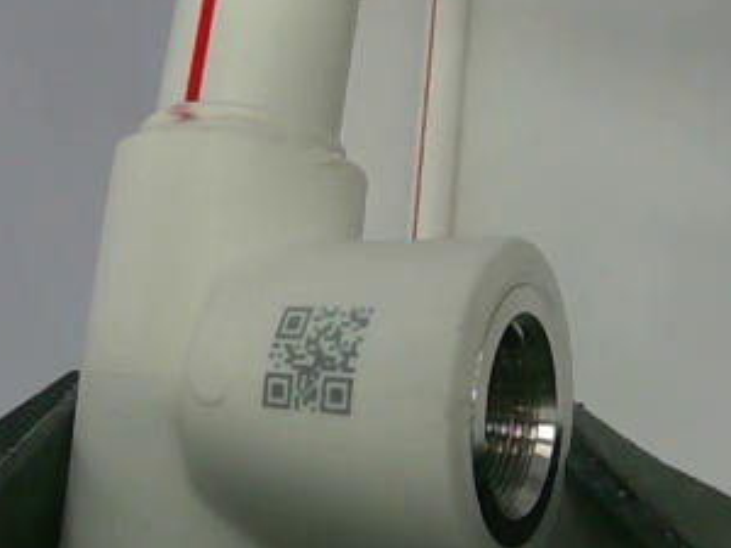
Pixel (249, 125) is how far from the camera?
about 4.5 inches
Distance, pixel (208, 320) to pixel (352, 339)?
about 0.8 inches
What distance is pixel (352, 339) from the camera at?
about 3.8 inches
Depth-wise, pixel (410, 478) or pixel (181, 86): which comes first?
pixel (410, 478)
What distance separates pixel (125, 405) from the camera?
about 4.2 inches
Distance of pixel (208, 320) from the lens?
about 4.2 inches
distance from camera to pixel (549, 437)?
about 4.5 inches
